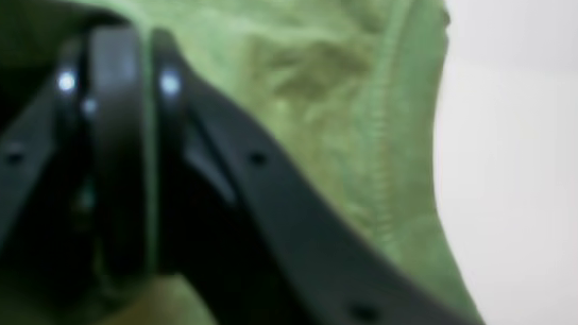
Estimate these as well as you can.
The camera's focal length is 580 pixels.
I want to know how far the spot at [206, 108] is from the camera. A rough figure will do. around 10 cm
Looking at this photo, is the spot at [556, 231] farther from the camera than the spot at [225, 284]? yep
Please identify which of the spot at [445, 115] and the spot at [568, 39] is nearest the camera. the spot at [445, 115]
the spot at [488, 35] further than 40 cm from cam nope
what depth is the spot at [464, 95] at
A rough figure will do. around 27 cm
